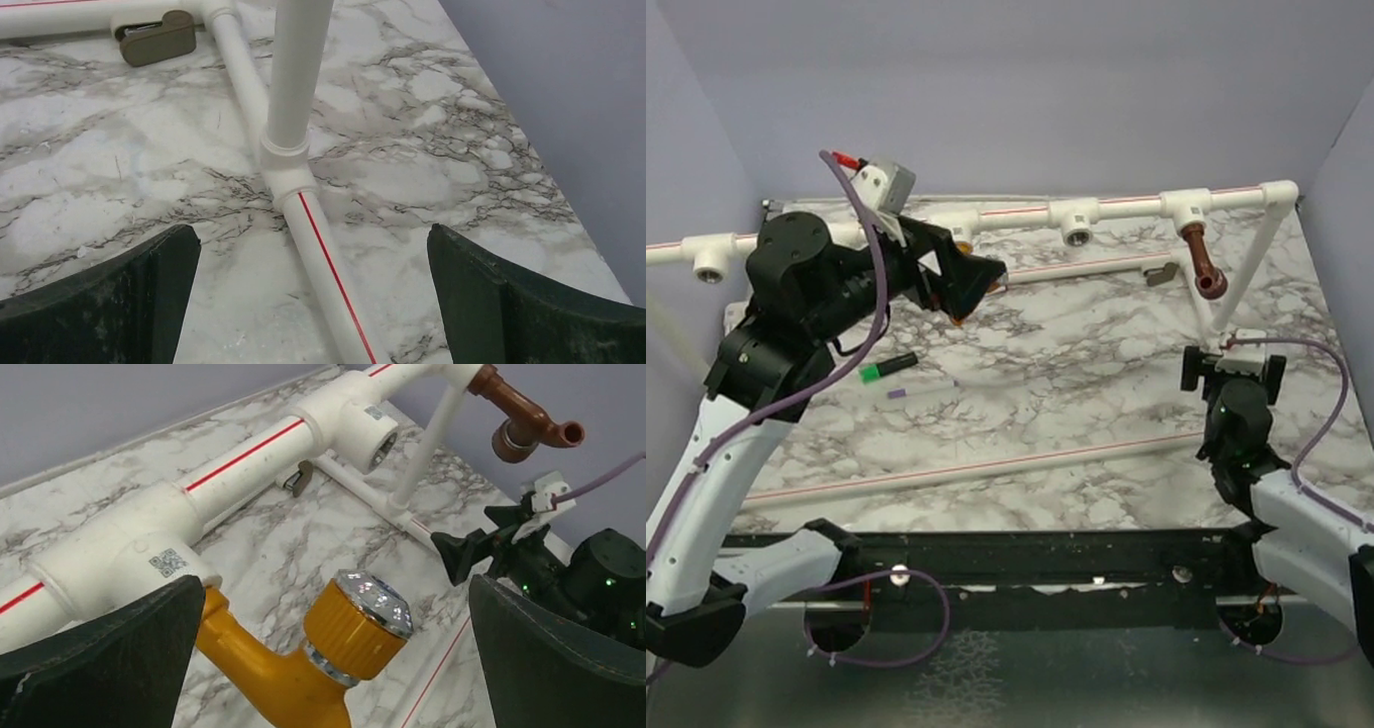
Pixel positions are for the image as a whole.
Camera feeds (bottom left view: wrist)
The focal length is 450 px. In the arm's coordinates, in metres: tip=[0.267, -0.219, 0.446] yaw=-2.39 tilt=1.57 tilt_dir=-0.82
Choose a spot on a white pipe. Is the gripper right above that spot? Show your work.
White pipe: at (249, 455)
Where the gripper would land: (322, 619)
Offset right in the image ≈ -0.041 m
Offset up in the image ≈ 0.094 m
Image right, in the arm's axes = (cos(yaw), sin(yaw)) = (cos(-2.39), sin(-2.39)) = (-0.731, -0.683)
Image up, in the arm's axes = (-sin(yaw), cos(yaw)) = (0.683, -0.731)
Move = offset right × image right + offset up × image up = -0.041 × (-0.731, -0.683) + 0.094 × (0.683, -0.731) = (0.094, -0.041) m
New position = tip + move = (0.267, -0.219) + (0.094, -0.041) = (0.361, -0.260) m
Length of the move = √(0.094² + (-0.041)²) = 0.103 m
Lined up (within 0.02 m)? 0.103 ≥ 0.02, so no
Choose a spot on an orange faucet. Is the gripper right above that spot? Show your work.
Orange faucet: at (295, 691)
Where the gripper would land: (322, 619)
Offset right in the image ≈ -0.005 m
Offset up in the image ≈ -0.019 m
Image right, in the arm's axes = (cos(yaw), sin(yaw)) = (cos(-2.39), sin(-2.39)) = (-0.731, -0.683)
Image up, in the arm's axes = (-sin(yaw), cos(yaw)) = (0.683, -0.731)
Move = offset right × image right + offset up × image up = -0.005 × (-0.731, -0.683) + (-0.019) × (0.683, -0.731) = (-0.009, 0.017) m
New position = tip + move = (0.267, -0.219) + (-0.009, 0.017) = (0.258, -0.202) m
Length of the move = √((-0.009)² + 0.017²) = 0.019 m
Lined up (within 0.02 m)? 0.019 < 0.02, so yes
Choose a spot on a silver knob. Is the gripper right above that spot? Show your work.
Silver knob: at (373, 598)
Where the gripper would land: (322, 619)
Offset right in the image ≈ 0.017 m
Offset up in the image ≈ 0.005 m
Image right, in the arm's axes = (cos(yaw), sin(yaw)) = (cos(-2.39), sin(-2.39)) = (-0.731, -0.683)
Image up, in the arm's axes = (-sin(yaw), cos(yaw)) = (0.683, -0.731)
Move = offset right × image right + offset up × image up = 0.017 × (-0.731, -0.683) + 0.005 × (0.683, -0.731) = (-0.009, -0.015) m
New position = tip + move = (0.267, -0.219) + (-0.009, -0.015) = (0.258, -0.234) m
Length of the move = √((-0.009)² + (-0.015)²) = 0.017 m
Lined up (within 0.02 m)? 0.017 < 0.02, so yes
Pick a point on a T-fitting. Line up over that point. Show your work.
T-fitting: at (112, 565)
Where the gripper would land: (322, 619)
Offset right in the image ≈ -0.082 m
Offset up in the image ≈ 0.019 m
Image right, in the arm's axes = (cos(yaw), sin(yaw)) = (cos(-2.39), sin(-2.39)) = (-0.731, -0.683)
Image up, in the arm's axes = (-sin(yaw), cos(yaw)) = (0.683, -0.731)
Move = offset right × image right + offset up × image up = -0.082 × (-0.731, -0.683) + 0.019 × (0.683, -0.731) = (0.073, 0.042) m
New position = tip + move = (0.267, -0.219) + (0.073, 0.042) = (0.340, -0.177) m
Length of the move = √(0.073² + 0.042²) = 0.084 m
Lined up before moving (within 0.02 m)? 0.084 ≥ 0.02, so no
